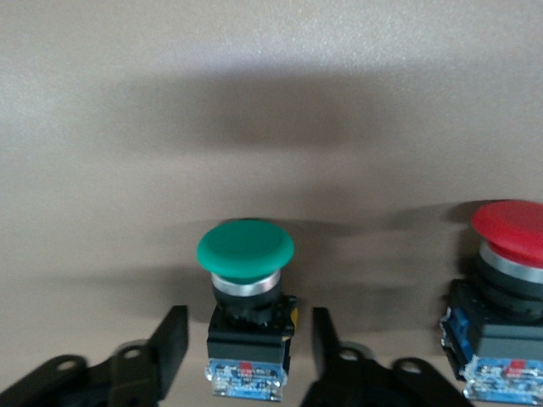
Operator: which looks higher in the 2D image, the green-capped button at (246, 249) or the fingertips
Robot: the green-capped button at (246, 249)
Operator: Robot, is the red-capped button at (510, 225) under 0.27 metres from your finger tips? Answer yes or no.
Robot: yes
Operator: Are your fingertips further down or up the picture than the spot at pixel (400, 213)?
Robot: down
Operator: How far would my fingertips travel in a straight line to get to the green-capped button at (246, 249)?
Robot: approx. 2.1 inches
